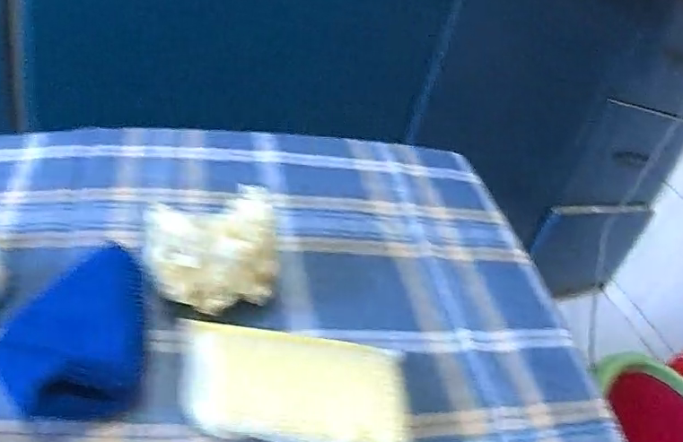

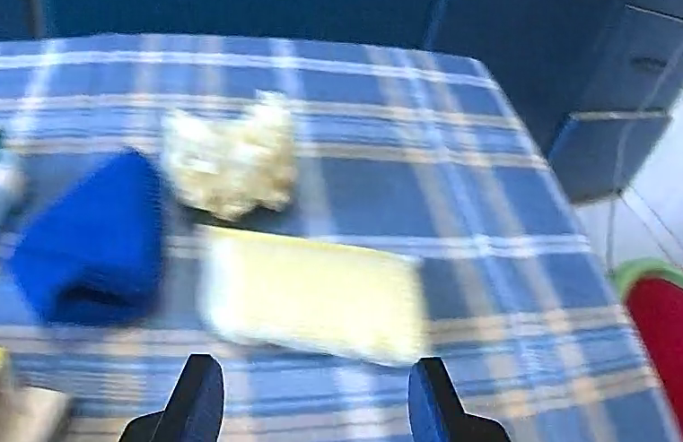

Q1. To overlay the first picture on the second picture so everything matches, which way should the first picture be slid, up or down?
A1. up

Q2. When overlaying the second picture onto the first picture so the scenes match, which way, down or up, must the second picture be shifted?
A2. down

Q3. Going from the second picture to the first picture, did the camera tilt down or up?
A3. up

